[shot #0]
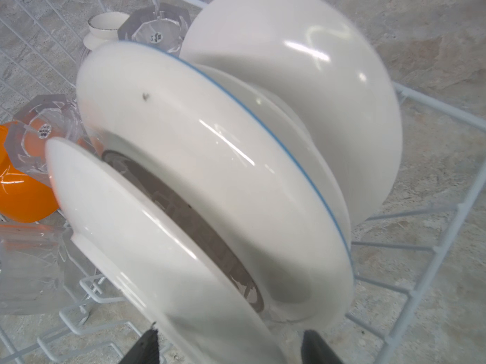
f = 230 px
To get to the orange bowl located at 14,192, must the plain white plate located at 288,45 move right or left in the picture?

left

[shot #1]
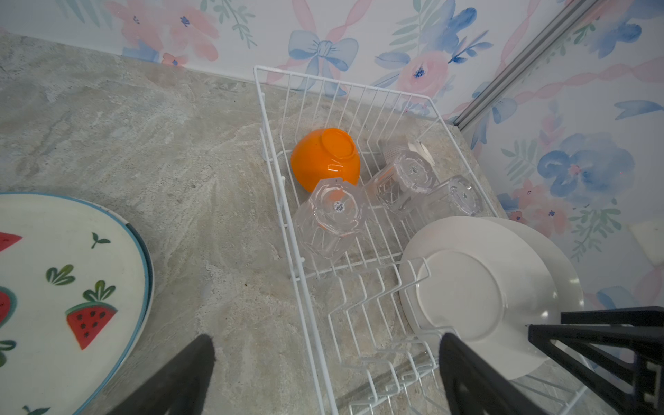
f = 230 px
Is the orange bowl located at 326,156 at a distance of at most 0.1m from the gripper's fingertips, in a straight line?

nope

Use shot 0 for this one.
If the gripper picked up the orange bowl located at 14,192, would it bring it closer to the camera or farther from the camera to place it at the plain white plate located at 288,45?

closer

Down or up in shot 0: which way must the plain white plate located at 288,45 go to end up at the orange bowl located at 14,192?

down

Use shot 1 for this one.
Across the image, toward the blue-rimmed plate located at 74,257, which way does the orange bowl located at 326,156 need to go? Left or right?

left

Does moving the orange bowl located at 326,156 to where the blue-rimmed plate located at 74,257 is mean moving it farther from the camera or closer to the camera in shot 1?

closer

